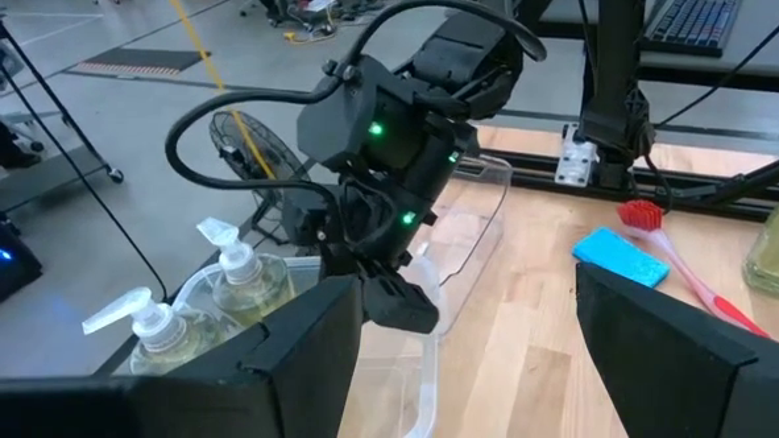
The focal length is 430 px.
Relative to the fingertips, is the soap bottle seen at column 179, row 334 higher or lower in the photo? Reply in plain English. The soap bottle seen at column 179, row 334 is lower in the photo.
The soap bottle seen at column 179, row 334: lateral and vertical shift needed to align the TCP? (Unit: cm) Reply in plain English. Jog 18.4cm to the left and 13.3cm down.
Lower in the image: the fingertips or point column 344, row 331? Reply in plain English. In the image, point column 344, row 331 appears lower than the fingertips.
